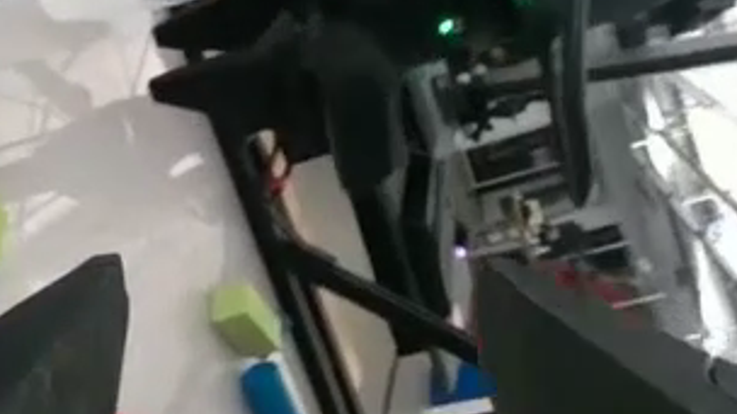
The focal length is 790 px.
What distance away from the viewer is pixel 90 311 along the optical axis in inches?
3.29

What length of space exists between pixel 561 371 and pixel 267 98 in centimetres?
26.7

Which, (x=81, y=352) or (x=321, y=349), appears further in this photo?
(x=321, y=349)

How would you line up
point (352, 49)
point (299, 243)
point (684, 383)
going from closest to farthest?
point (684, 383) < point (352, 49) < point (299, 243)

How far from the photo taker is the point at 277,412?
0.608 meters

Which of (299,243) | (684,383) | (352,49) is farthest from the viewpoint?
(299,243)

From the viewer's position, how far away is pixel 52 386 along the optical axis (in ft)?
0.234

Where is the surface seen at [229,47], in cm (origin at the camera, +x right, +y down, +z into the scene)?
(-7.2, -8.2, 39.4)

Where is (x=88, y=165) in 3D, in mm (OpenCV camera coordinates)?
(-175, -25, 468)

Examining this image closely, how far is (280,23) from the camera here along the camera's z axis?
1.198 feet

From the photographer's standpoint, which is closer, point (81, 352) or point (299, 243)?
point (81, 352)

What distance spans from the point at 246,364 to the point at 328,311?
185 millimetres

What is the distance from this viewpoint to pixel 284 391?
611mm

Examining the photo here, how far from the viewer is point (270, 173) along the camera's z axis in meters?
0.725

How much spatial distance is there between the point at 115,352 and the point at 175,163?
1.673 ft

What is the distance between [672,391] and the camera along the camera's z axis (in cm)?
7.5

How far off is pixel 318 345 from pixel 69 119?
14.63 inches

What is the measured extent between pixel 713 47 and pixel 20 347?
3.221 feet

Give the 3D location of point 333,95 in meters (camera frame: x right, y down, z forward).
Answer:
(-0.014, -0.042, 0.295)

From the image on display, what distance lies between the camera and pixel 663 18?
0.340 meters

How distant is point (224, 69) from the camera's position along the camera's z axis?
0.334 metres

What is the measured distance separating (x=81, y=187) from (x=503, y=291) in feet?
1.317

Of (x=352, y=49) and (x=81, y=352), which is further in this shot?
(x=352, y=49)
